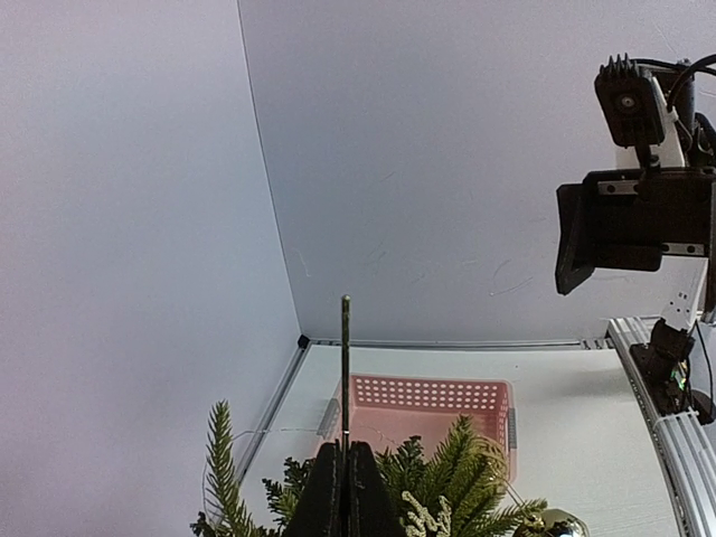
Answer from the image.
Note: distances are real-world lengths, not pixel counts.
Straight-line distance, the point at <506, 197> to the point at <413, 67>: 11.5 in.
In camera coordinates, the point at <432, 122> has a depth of 25.1 in.
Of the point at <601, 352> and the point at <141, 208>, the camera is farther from the point at <601, 352>.
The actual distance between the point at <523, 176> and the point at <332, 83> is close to 15.2 in.
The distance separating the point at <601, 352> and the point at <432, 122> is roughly 23.6 in.
